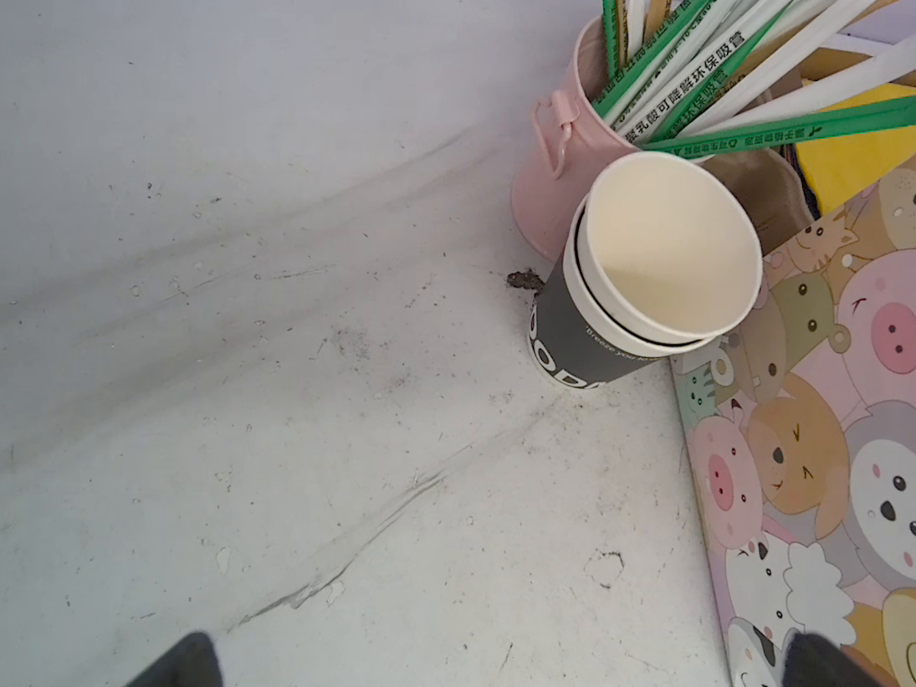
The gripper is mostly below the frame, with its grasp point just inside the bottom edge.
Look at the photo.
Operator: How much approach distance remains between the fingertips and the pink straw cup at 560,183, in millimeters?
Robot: 268 mm
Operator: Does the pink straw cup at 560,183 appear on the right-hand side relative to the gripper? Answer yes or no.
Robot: yes
